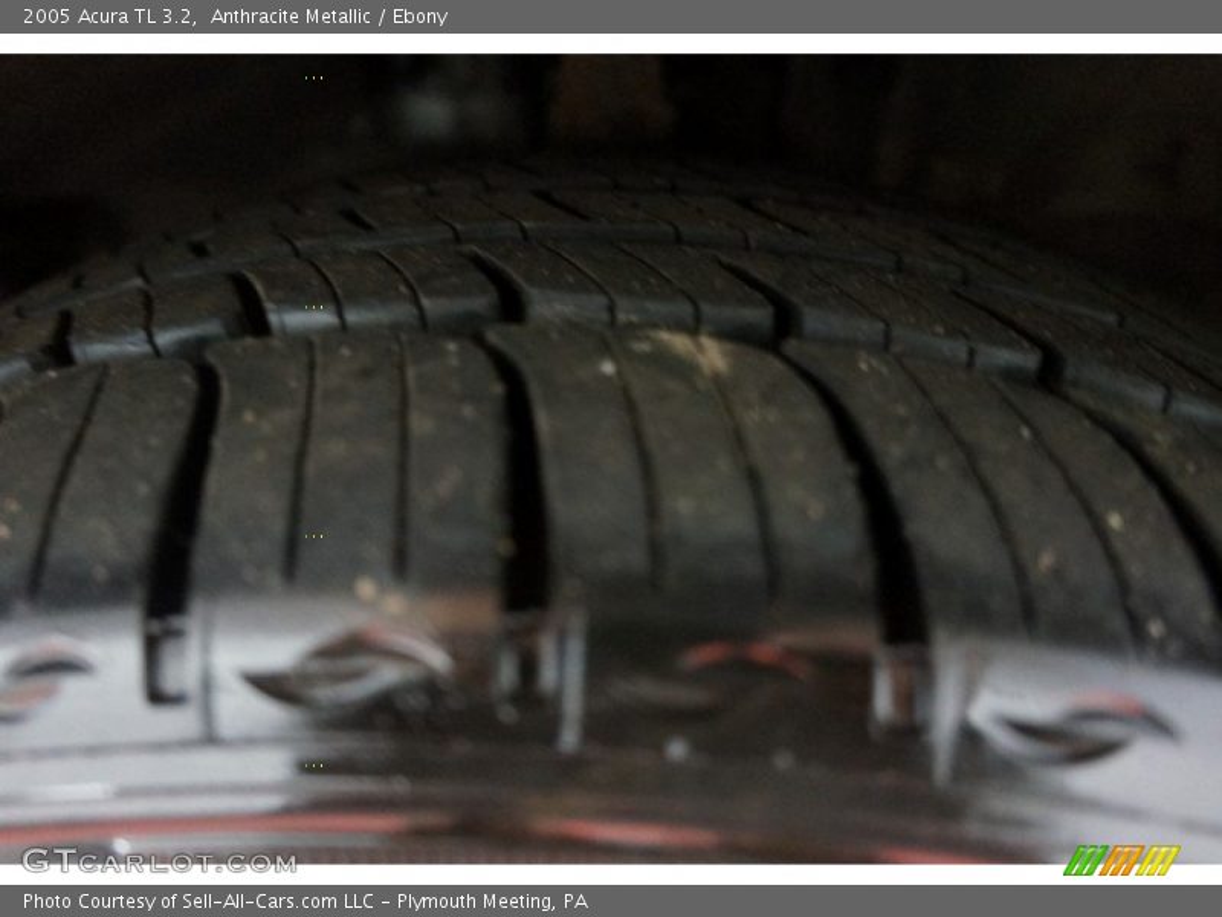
Can you tell how far the tread block at pixel 801,497 is from the camera (centimeters)? Just the number. 26.4
Camera distance of the tread groove at pixel 177,537 (centimeters)? Just the number. 26.2
The tread groove at pixel 177,537 width (centimeters)? Just the number. 0.5
